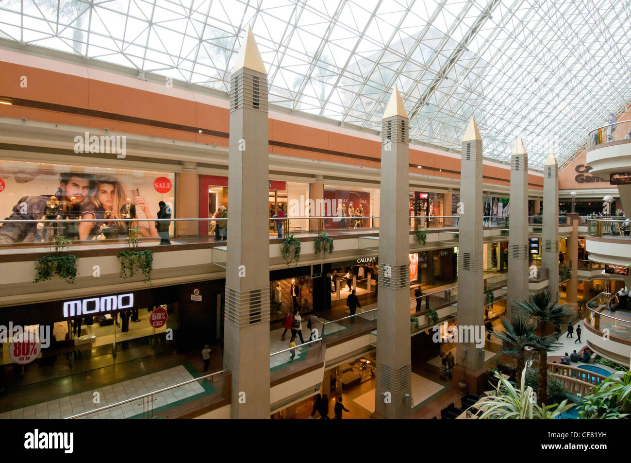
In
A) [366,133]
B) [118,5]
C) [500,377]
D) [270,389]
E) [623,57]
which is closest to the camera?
[500,377]

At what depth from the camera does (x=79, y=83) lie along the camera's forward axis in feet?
41.2

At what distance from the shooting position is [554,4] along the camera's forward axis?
24625 mm

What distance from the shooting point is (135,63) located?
15.8 metres

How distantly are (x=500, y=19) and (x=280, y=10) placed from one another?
56.5 feet

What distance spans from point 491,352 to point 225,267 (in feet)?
63.0

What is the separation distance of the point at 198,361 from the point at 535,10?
110 feet

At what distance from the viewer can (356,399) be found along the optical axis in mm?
16828

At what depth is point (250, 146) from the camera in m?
9.41

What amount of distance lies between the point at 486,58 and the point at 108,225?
3082cm

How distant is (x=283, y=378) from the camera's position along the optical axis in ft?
34.2

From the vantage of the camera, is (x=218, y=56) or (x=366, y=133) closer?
(x=218, y=56)

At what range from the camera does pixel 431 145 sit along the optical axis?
107ft

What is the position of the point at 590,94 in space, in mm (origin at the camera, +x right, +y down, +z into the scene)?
(33738, -16735, 39406)

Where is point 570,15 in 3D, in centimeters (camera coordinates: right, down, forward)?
(2129, -1799, 2681)

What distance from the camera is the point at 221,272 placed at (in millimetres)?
11633

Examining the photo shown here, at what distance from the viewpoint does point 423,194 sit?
30.5 m

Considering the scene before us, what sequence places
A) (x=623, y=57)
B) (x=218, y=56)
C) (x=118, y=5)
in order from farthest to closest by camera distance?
(x=623, y=57) > (x=218, y=56) > (x=118, y=5)

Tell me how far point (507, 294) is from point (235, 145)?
23515 mm

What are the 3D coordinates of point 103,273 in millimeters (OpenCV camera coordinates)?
(-6092, 1200, 9234)

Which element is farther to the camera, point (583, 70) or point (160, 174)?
point (583, 70)

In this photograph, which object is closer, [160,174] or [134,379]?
[134,379]

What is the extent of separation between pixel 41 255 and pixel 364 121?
22.5 metres
